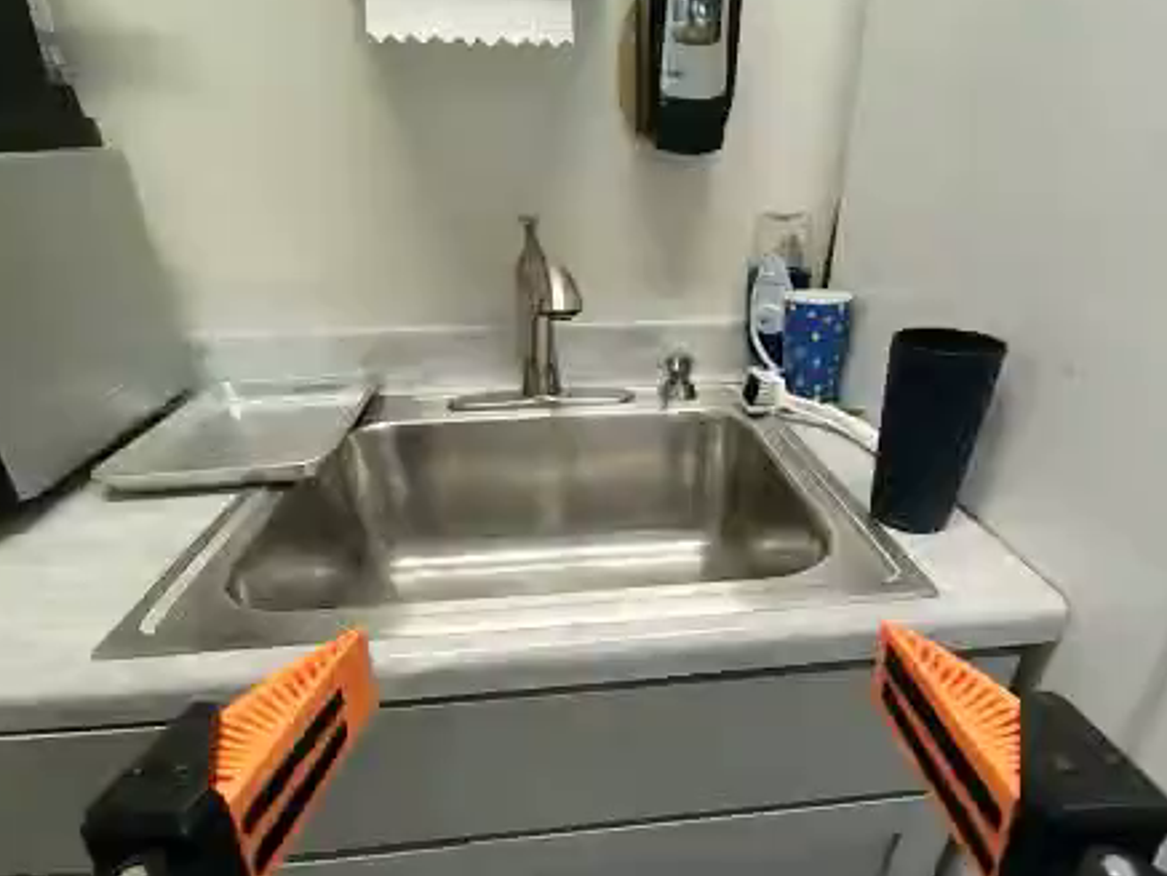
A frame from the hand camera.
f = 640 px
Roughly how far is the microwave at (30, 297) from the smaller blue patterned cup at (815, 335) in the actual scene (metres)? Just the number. 0.852
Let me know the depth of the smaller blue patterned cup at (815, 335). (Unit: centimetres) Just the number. 82.5
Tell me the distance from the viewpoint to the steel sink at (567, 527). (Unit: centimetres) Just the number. 91.8
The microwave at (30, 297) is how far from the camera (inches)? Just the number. 23.9
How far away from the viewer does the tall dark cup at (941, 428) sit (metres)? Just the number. 0.535
